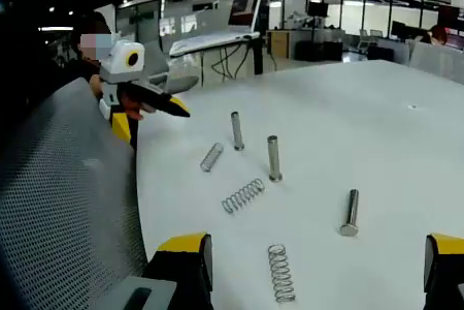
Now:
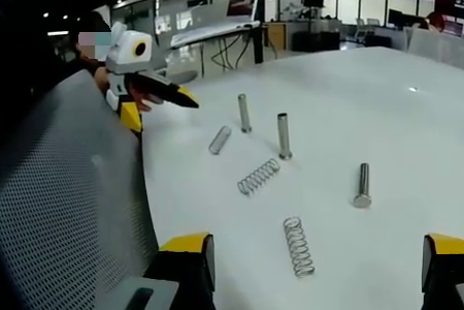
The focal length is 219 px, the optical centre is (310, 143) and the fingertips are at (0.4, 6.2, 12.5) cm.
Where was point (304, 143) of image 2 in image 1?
[296, 162]
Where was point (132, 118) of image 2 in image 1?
[122, 129]
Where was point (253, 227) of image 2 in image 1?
[237, 249]
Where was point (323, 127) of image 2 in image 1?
[316, 147]
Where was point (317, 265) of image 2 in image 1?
[299, 291]
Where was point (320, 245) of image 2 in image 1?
[303, 272]
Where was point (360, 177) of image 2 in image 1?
[349, 205]
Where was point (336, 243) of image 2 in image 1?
[320, 271]
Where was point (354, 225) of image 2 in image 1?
[340, 253]
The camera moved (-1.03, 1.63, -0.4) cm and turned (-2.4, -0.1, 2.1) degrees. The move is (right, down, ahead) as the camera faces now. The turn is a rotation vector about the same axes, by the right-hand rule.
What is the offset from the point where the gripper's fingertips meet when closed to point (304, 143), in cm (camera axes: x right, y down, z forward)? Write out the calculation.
Same point in image 1: (296, 162)
Lens distortion: too large to triangulate
Depth ≈ 29.7 cm
Right of the camera = (x − centre x) × depth / focal length = (304 − 310) × 29.7 / 219 = -0.8 cm
Down from the camera = (y − centre y) × depth / focal length = (143 − 143) × 29.7 / 219 = 0.0 cm
From the fingertips = (right, down, depth) − fingertips = (-0.8, 0.0, 29.7) − (0.4, 6.2, 12.5) = (-1.2, -6.2, 17.2) cm
Between the fingers? no
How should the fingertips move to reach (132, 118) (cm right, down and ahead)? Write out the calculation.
Same point in image 1: (122, 129)
Lens distortion: too large to triangulate
Depth ≈ 20.9 cm
Right of the camera ≈ -22.7 cm
Down from the camera ≈ -3.1 cm
From the fingertips = (right, down, depth) − fingertips = (-22.7, -3.1, 20.9) − (0.4, 6.2, 12.5) = (-23.1, -9.3, 8.4) cm
Between the fingers? no
